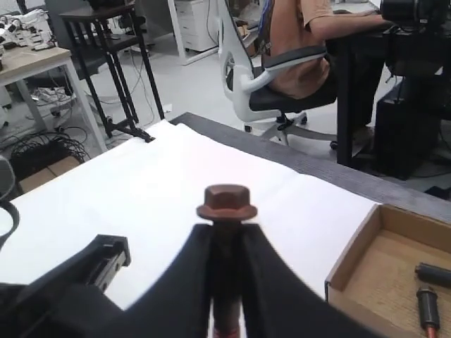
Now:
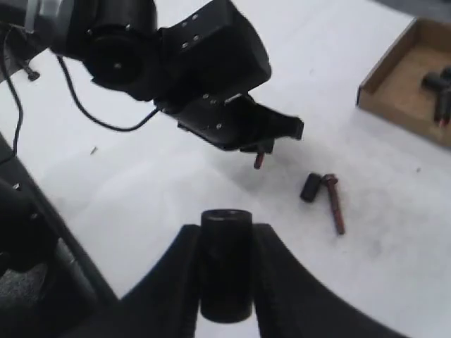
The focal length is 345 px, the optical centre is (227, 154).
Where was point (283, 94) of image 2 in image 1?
hidden
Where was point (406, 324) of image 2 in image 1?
out of view
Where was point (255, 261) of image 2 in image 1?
on the gripper
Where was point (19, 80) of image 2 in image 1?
out of view
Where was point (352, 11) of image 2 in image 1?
[312, 190]
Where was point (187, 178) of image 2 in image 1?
out of view
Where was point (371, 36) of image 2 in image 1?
[334, 218]
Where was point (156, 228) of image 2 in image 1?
out of view
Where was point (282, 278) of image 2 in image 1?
on the gripper
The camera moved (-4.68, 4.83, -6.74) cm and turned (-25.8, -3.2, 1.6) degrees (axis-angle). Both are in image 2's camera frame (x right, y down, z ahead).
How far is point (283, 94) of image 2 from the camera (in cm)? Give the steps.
In image 1: hidden, so can't triangulate
Estimated depth: about 54.8 cm
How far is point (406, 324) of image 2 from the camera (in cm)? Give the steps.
In image 1: out of view, so can't triangulate
Estimated depth: about 35.8 cm
